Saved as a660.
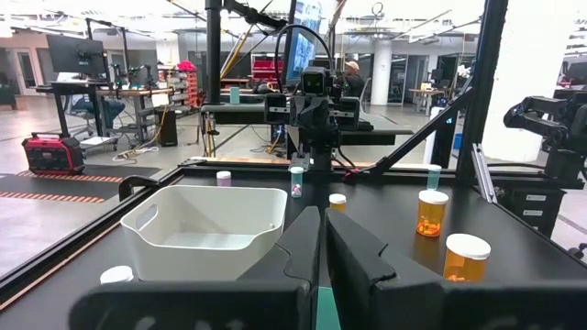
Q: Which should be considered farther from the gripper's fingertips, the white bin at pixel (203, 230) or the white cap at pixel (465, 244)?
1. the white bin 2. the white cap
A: 1
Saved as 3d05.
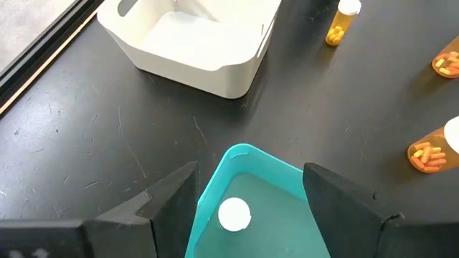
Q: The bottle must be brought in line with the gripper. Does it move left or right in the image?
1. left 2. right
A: 1
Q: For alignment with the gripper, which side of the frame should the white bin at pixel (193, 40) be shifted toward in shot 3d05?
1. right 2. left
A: 1
